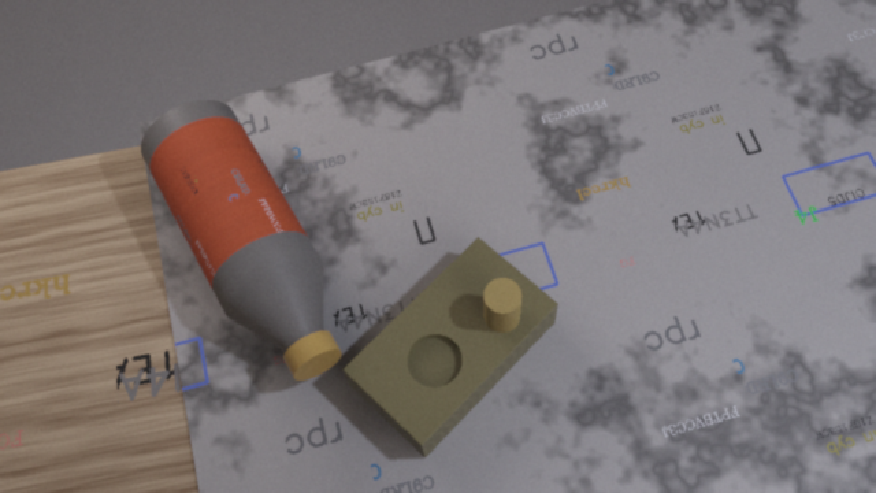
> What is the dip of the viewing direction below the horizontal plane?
65°
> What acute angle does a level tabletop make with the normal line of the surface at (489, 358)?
90°
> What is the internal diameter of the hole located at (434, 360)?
3.1 centimetres
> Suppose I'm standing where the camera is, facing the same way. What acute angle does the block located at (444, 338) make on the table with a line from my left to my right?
46°
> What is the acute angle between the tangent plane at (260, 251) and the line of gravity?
84°
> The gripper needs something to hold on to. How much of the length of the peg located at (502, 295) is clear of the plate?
3.1 centimetres
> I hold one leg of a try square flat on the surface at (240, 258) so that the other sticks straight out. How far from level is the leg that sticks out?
74°
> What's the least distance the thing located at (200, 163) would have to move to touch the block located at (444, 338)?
0.8 centimetres
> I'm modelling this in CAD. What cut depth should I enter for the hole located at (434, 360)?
0.6 centimetres
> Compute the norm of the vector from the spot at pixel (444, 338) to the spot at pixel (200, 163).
17.5 centimetres
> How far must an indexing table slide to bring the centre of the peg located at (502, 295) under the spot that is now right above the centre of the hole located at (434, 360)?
4.6 centimetres
